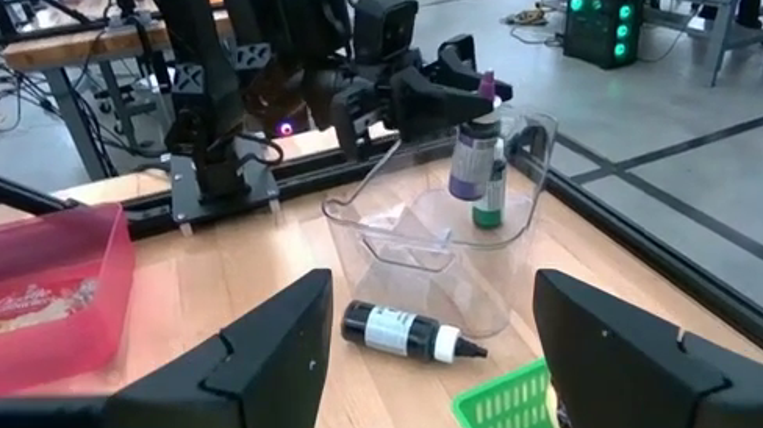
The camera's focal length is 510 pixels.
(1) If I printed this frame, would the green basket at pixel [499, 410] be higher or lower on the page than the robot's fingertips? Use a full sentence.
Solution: In the frame, the green basket at pixel [499, 410] appears lower than the robot's fingertips.
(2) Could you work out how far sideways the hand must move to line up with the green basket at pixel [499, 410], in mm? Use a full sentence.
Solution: Relative to the jaws, the side-to-side position of the green basket at pixel [499, 410] is 60 mm to the right.
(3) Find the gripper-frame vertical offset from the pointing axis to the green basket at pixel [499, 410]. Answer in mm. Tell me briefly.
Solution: Move 188 mm down.
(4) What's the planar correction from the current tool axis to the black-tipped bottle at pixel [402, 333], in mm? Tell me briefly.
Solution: Move 3 mm to the left and 183 mm down.
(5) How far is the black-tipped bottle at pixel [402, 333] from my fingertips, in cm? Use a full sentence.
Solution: Measured at the fingertips, my distance to the black-tipped bottle at pixel [402, 333] is 30.6 cm.
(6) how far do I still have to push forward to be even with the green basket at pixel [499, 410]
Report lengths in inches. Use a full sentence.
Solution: The approach-axis offset between the TCP and the green basket at pixel [499, 410] is 6.6 in.
